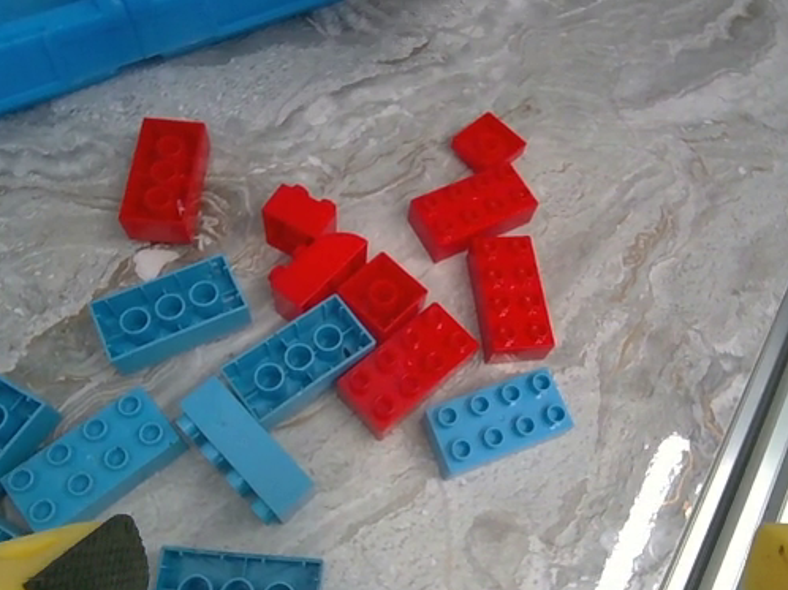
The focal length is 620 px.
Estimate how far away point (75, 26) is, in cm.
30.1
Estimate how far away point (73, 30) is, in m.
0.30
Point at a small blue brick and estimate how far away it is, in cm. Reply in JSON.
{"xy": [166, 317], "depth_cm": 28.9}
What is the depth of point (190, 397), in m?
0.26
